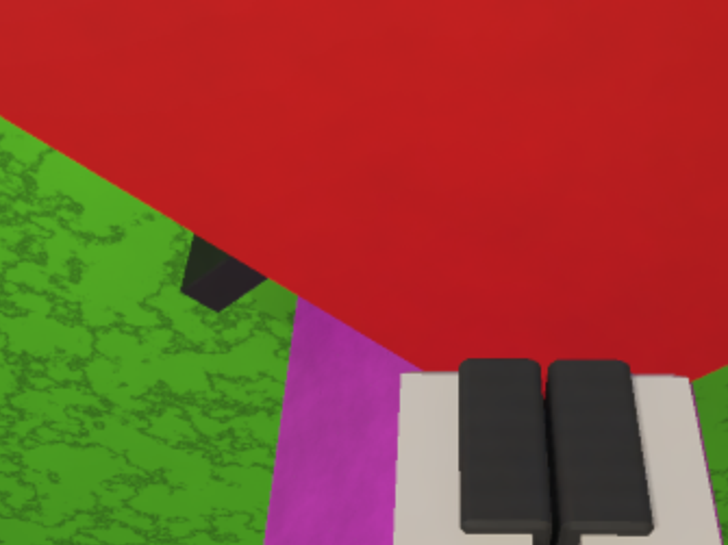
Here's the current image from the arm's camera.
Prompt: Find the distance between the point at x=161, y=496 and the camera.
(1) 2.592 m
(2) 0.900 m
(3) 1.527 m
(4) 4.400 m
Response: (1)

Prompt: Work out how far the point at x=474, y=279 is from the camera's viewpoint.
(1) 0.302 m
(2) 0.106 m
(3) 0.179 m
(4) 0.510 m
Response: (4)

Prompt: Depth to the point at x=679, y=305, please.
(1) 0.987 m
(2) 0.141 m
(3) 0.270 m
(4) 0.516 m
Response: (4)

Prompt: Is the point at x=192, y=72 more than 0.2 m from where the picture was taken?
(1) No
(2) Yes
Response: (2)

